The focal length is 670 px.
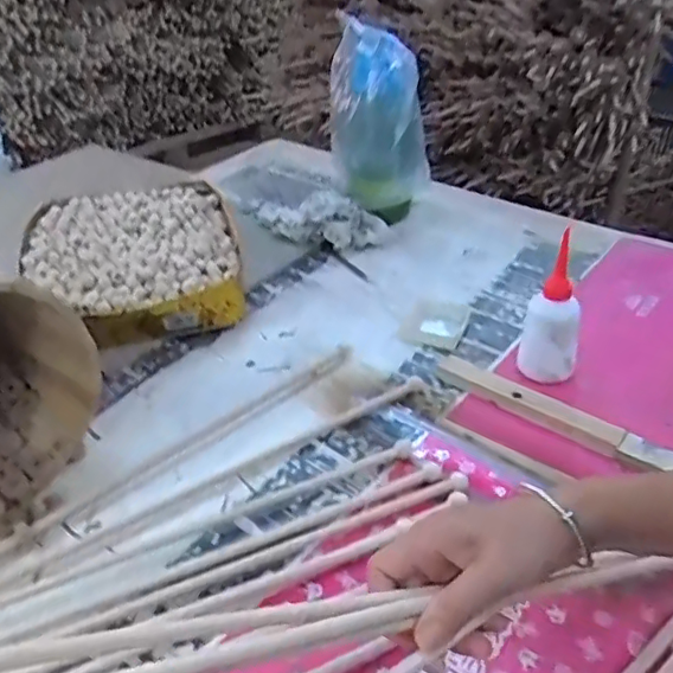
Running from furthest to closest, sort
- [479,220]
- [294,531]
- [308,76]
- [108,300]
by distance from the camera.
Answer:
[308,76] → [479,220] → [108,300] → [294,531]

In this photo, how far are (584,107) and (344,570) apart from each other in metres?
1.120

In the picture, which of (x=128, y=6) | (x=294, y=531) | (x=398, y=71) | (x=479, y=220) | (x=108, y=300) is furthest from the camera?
(x=128, y=6)

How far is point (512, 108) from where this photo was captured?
1.432 metres

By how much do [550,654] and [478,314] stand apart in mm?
449

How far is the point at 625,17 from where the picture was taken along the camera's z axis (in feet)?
4.867

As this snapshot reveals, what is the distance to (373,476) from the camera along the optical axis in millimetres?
656

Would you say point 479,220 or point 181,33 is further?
point 181,33

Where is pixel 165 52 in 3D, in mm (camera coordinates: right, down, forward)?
(-655, -1084, 2572)

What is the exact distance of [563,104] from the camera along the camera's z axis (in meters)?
1.351

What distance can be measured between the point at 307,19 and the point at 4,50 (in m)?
1.039

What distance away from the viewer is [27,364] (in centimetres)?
71.9

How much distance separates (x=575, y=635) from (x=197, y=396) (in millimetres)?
451

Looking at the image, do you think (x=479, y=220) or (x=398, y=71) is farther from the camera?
(x=479, y=220)

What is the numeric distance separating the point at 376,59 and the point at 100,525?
0.706 metres

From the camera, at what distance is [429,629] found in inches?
15.85

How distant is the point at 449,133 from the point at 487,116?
0.313ft

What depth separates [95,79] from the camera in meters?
2.456

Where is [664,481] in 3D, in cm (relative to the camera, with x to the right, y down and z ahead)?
(19.7, 8.7, 41.0)

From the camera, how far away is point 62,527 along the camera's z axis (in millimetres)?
617

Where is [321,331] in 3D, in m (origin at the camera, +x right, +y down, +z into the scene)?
(-0.019, -0.007, 0.859)

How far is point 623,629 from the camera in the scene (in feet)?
1.702

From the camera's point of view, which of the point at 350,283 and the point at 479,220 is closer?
the point at 350,283
